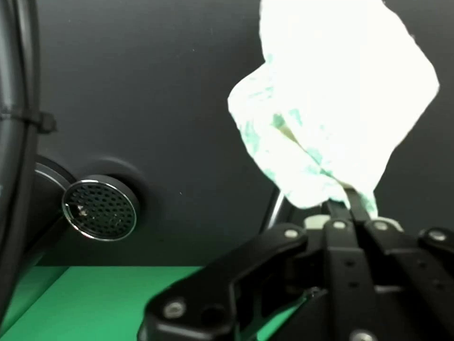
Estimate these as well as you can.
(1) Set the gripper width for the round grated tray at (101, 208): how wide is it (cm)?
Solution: Roughly 8.9 centimetres.
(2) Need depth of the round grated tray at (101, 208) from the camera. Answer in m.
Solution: Estimated at 0.428 metres.
